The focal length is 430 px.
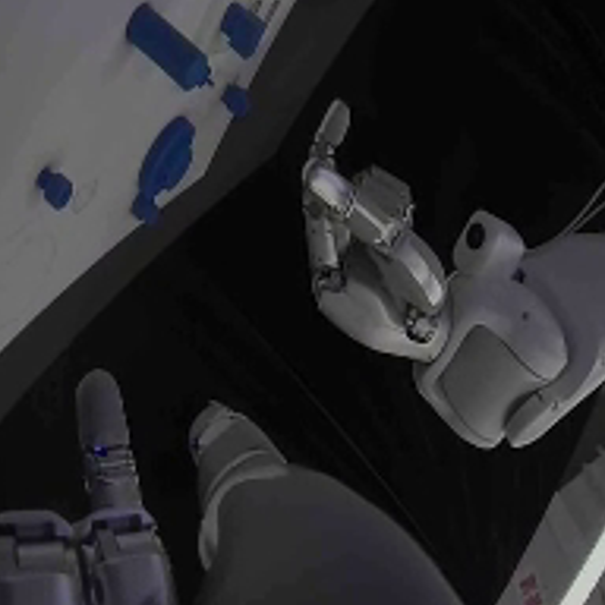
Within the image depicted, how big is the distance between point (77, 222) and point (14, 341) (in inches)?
3.46

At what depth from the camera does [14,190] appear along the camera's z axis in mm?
157

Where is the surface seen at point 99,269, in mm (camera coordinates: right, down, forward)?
(-182, -32, 366)

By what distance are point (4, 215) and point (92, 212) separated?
0.411 feet

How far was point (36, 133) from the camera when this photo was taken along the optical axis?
0.153 metres

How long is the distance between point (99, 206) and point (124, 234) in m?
0.090

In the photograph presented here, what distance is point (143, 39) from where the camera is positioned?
170mm

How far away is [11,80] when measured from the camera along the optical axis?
122 mm

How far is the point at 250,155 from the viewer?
71.5 centimetres

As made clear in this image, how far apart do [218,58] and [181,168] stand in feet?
0.256

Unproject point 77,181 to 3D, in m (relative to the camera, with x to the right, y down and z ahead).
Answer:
(-0.115, -0.059, 0.210)

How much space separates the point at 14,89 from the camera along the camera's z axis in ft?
0.414

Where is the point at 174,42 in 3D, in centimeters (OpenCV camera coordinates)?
(-4.8, -9.2, 17.2)

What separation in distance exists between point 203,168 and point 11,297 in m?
0.295

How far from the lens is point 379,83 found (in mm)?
887

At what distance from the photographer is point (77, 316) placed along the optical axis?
381 mm

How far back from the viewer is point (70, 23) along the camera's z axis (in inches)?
5.33
